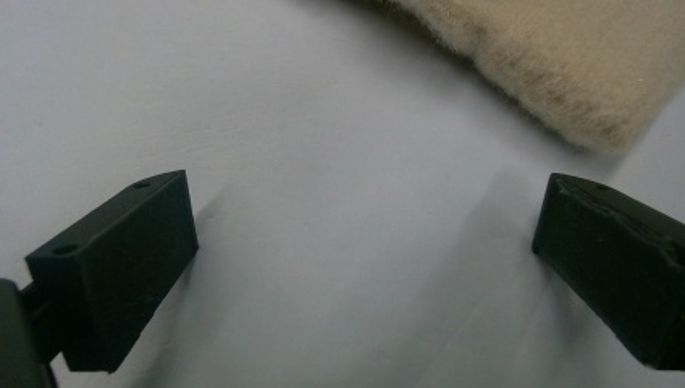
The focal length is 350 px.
Prompt: The spot at pixel (428, 285) or the spot at pixel (650, 101), which one's closer?
Response: The spot at pixel (428, 285).

Prompt: How far is the spot at pixel (428, 285) from the spot at pixel (349, 320)?
Response: About 23 mm.

Prompt: At what distance from the camera does the spot at pixel (225, 350) appear?
Response: About 87 mm.

Prompt: depth of the spot at pixel (349, 320)
Response: About 90 mm.

Prompt: Tell me the distance from the viewpoint to the spot at pixel (404, 167).
Response: About 109 mm.

Prompt: Work out how far the spot at pixel (306, 241) is from the camera's viewpoint.
Response: About 99 mm.

Prompt: Report the depth value at the spot at pixel (491, 371).
Response: About 87 mm.

Prompt: If you stretched a string from the spot at pixel (306, 241) straight to the spot at pixel (404, 167), how long would it be?
Response: About 38 mm.

